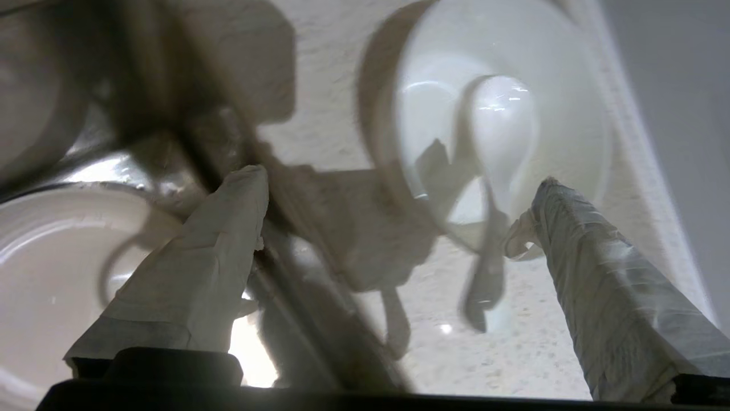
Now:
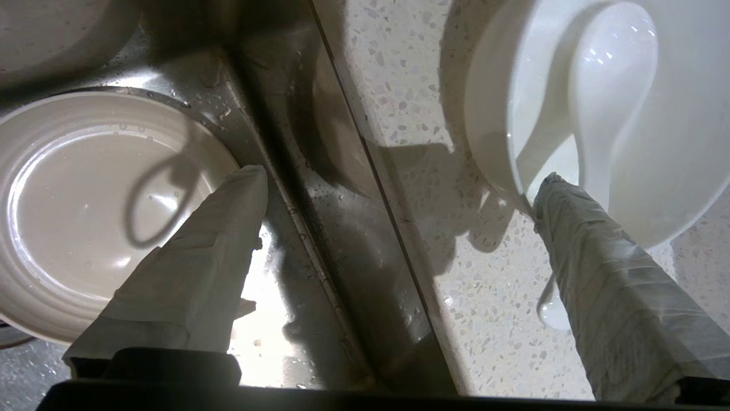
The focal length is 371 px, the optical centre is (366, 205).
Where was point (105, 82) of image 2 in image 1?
[59, 179]
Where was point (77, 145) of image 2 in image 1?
[36, 243]
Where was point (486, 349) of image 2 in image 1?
[441, 377]
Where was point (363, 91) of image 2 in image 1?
[280, 165]
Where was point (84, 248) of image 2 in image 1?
[51, 343]
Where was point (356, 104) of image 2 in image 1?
[277, 177]
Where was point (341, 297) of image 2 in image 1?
[319, 347]
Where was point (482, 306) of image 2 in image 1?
[429, 337]
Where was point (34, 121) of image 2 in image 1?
out of view
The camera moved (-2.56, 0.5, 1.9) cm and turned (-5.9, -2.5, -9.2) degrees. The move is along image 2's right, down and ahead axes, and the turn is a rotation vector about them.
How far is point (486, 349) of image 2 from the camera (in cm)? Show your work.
In image 1: (441, 377)
Lens distortion: small
Without the rotation = (441, 377) rotated by (5.9, 2.5, 9.2) degrees = (430, 344)
Disparity in x = 430 - 486 = -56 px
Pixels from centre = 430 - 366 = 64 px
Depth = (focal length * move right - pixels from centre * move ahead) / disparity = (371 * (-2.56) - 64 * 1.9) / (-56) = (-949.76 - 121.6) / (-56) = -1071.36 / (-56) = 19.1 cm
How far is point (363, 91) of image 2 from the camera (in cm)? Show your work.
In image 1: (280, 165)
Lens distortion: small
Without the rotation = (280, 165) rotated by (5.9, 2.5, 9.2) degrees = (306, 114)
Disparity in x = 306 - 363 = -57 px
Pixels from centre = 306 - 366 = -60 px
Depth = (focal length * move right - pixels from centre * move ahead) / disparity = (371 * (-2.56) - (-60) * 1.9) / (-57) = (-949.76 - (-114)) / (-57) = -835.76 / (-57) = 14.7 cm
